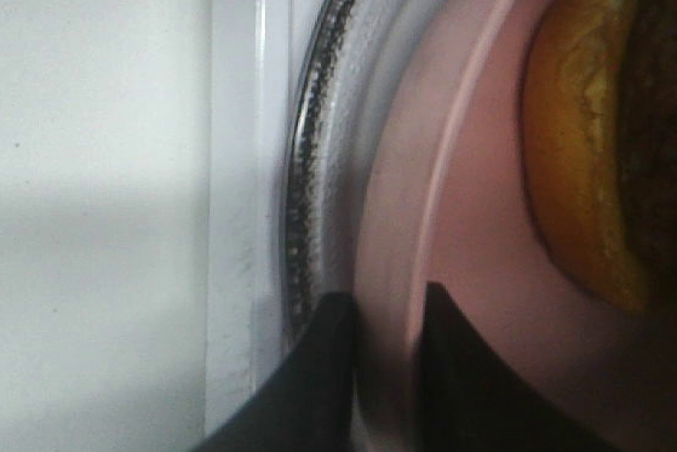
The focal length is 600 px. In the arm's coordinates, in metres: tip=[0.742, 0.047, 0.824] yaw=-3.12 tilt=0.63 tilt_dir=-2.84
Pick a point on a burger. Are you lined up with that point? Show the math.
Burger: pixel (665, 57)
Going straight down, the gripper lands at: (304, 288)
Error right in the picture ~ 0.073 m
Error up in the picture ~ 0.053 m
Picture right, in the arm's axes = (cos(yaw), sin(yaw)) = (cos(-3.12), sin(-3.12)) = (-1.000, -0.022)
Picture up, in the arm's axes = (-sin(yaw), cos(yaw)) = (0.022, -1.000)
Move = error right * picture right + error up * picture up = 0.073 * (-1.000, -0.022) + 0.053 * (0.022, -1.000) = (-0.072, -0.055) m
New position = tip + move = (0.742, 0.047) + (-0.072, -0.055) = (0.670, -0.008) m
Length of the move = sqrt((-0.072)**2 + (-0.055)**2) = 0.091 m
Lined up (within 0.02 m)? 0.091 >= 0.02, so no
